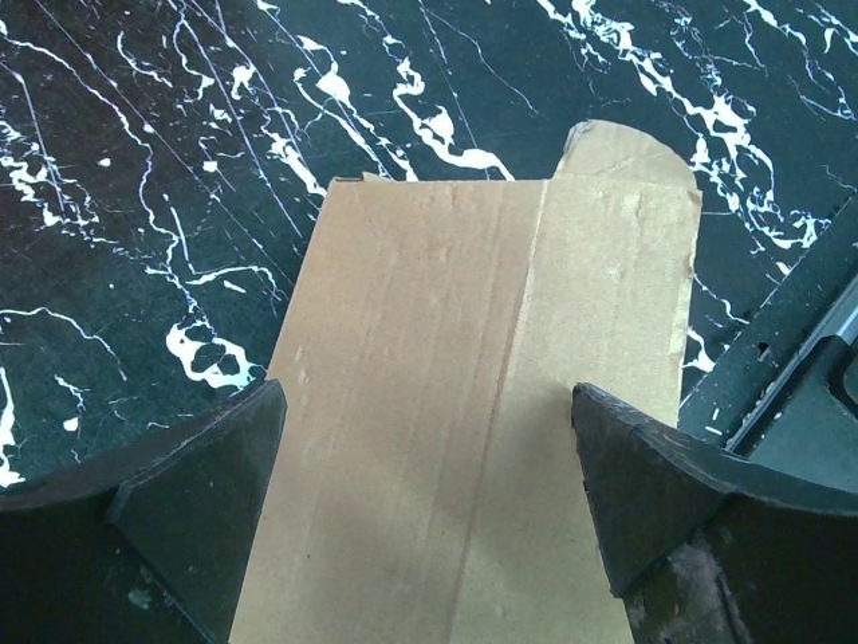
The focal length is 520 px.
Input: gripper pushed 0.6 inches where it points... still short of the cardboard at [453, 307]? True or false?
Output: True
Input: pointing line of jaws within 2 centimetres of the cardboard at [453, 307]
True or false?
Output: True
